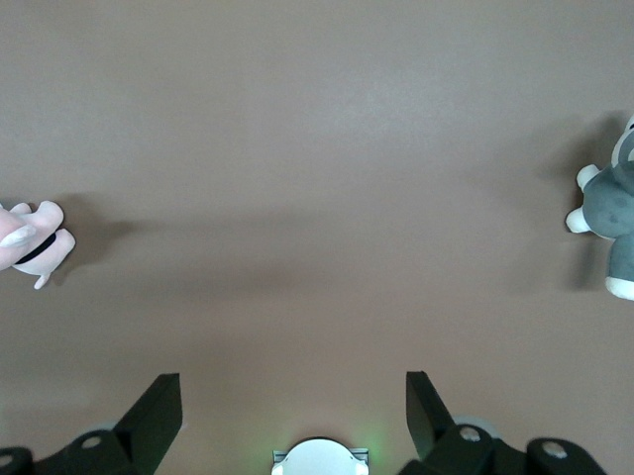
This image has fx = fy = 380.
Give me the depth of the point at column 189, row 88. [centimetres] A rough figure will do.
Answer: about 60 cm
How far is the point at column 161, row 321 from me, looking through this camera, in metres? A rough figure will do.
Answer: about 0.69 m
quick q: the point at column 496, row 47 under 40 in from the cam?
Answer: yes
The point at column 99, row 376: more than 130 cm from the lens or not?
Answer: no
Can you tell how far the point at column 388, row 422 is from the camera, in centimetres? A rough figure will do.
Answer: about 73 cm
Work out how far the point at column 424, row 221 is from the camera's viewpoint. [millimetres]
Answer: about 643 mm
